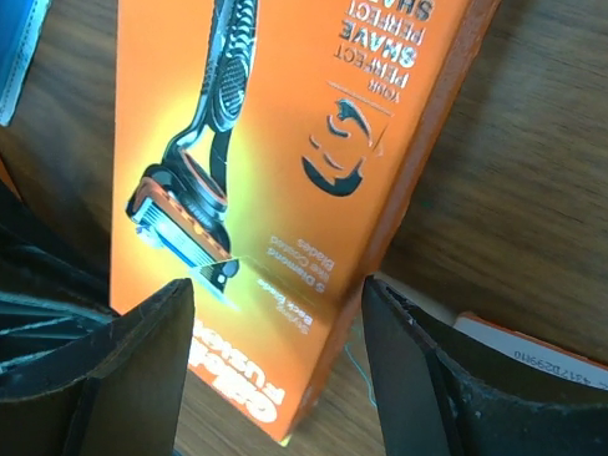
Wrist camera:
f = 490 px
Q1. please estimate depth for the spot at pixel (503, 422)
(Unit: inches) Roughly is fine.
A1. 2 inches

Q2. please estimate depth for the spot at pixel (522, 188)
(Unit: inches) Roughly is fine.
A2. 5 inches

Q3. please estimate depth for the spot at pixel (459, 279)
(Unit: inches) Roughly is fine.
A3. 6 inches

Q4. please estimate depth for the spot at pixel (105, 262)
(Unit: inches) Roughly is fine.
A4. 10 inches

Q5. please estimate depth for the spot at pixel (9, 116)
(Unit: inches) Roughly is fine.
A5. 10 inches

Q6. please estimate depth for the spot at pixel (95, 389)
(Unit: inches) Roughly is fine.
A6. 3 inches

